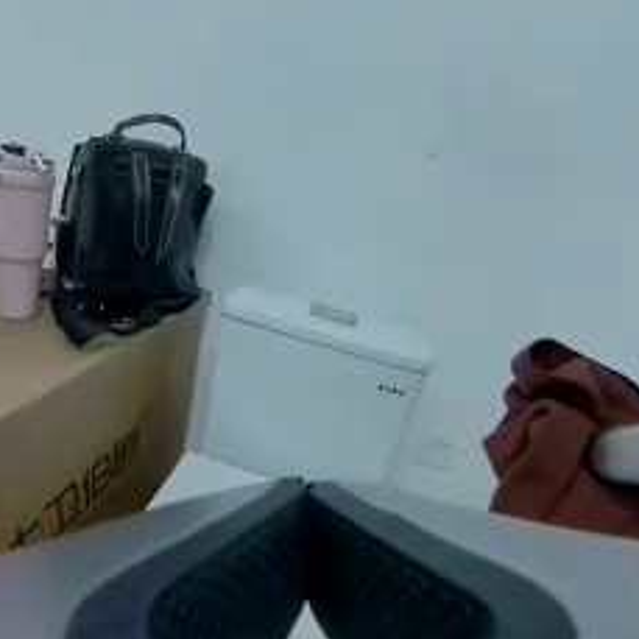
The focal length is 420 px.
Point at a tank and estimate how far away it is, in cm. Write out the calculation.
Pixel: (319, 386)
Endpoints: (206, 365), (410, 424)
Apparent size = √((410 - 206)² + (424 - 365)²) = 212 px
Physical size ≈ 36.2 cm
Depth = focal length × physical size / apparent size = 420 × 36.2 / 212 = 71.7 cm
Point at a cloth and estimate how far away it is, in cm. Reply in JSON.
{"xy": [567, 433], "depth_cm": 17.1}
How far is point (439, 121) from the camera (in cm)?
78.1
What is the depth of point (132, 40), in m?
0.857
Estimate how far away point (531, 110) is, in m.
0.744
